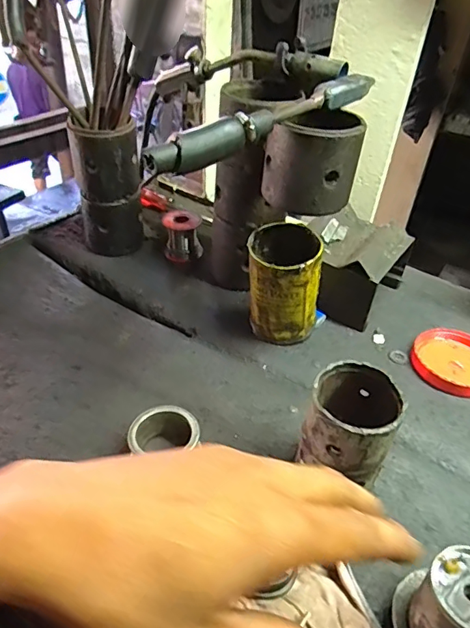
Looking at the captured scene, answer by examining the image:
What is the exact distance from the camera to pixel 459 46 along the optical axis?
90.7 centimetres

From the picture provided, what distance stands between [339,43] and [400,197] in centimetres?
43.2

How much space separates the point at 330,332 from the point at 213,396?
0.168 m

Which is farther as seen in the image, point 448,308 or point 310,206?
point 448,308

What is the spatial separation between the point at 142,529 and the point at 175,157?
27.2 centimetres

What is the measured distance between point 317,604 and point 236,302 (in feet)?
1.158

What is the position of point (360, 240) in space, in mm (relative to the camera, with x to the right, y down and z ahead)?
(151, -88, 584)

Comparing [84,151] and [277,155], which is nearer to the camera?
[277,155]

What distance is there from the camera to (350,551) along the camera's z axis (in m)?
0.192

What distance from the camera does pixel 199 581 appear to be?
0.529ft

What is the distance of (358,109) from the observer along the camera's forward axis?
0.746 meters

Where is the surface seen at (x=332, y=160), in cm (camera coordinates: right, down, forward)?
(8.7, -13.8, 43.7)

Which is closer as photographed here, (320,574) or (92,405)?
(320,574)

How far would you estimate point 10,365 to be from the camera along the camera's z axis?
1.684 feet

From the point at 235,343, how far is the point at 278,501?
372 millimetres

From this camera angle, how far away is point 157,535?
162 millimetres

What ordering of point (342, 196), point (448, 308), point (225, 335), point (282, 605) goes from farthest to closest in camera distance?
point (448, 308) > point (225, 335) > point (342, 196) > point (282, 605)

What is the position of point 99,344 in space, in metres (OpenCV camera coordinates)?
(-0.155, 0.034, 0.545)

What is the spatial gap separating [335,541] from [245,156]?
407 millimetres

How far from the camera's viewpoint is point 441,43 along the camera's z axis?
90.4cm

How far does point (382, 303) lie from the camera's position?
2.042 feet

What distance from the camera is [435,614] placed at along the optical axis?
0.288 meters

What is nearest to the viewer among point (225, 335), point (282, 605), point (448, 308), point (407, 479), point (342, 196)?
point (282, 605)
